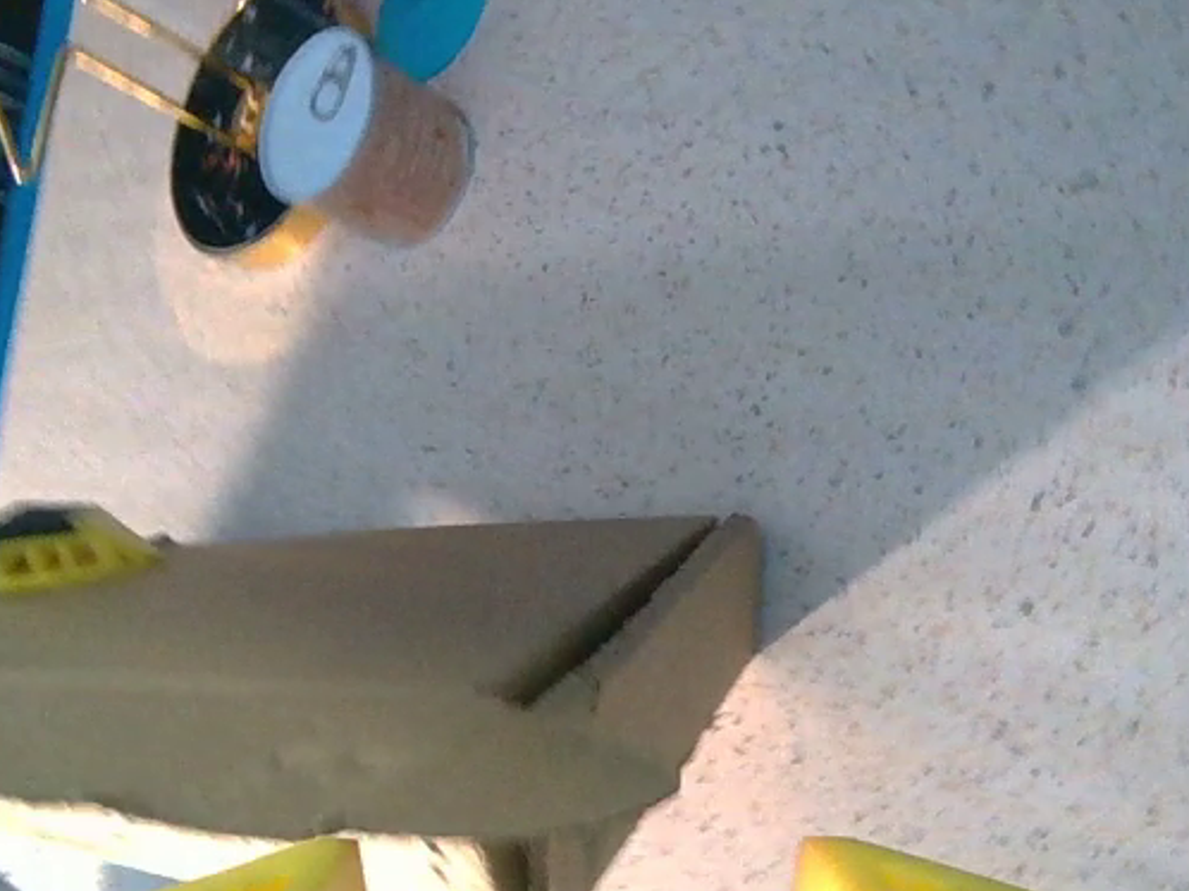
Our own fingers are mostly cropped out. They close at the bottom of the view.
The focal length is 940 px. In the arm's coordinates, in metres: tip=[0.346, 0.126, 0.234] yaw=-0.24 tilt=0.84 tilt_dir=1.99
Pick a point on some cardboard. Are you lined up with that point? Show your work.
Cardboard: pixel (490, 696)
Where the gripper would land if lowered vertically: (1008, 762)
Error right in the picture: about -0.060 m
Error up in the picture: about 0.019 m
Picture right, in the arm's axes = (cos(yaw), sin(yaw)) = (cos(-0.24), sin(-0.24)) = (0.971, -0.238)
Picture up, in the arm's axes = (-sin(yaw), cos(yaw)) = (0.238, 0.971)
Move = error right * picture right + error up * picture up = -0.060 * (0.971, -0.238) + 0.019 * (0.238, 0.971) = (-0.054, 0.033) m
New position = tip + move = (0.346, 0.126) + (-0.054, 0.033) = (0.292, 0.159) m
Length of the move = sqrt((-0.054)^2 + 0.033^2) = 0.063 m
Lined up (within 0.02 m)? 0.063 >= 0.02, so no
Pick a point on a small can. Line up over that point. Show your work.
Small can: pixel (361, 142)
Where the gripper would land if lowered vertically: (1008, 762)
Error right in the picture: about -0.213 m
Error up in the picture: about 0.247 m
Picture right, in the arm's axes = (cos(yaw), sin(yaw)) = (cos(-0.24), sin(-0.24)) = (0.971, -0.238)
Picture up, in the arm's axes = (-sin(yaw), cos(yaw)) = (0.238, 0.971)
Move = error right * picture right + error up * picture up = -0.213 * (0.971, -0.238) + 0.247 * (0.238, 0.971) = (-0.148, 0.291) m
New position = tip + move = (0.346, 0.126) + (-0.148, 0.291) = (0.198, 0.417) m
Length of the move = sqrt((-0.148)^2 + 0.291^2) = 0.326 m
Lined up to begin with (within 0.02 m)? 0.326 >= 0.02, so no
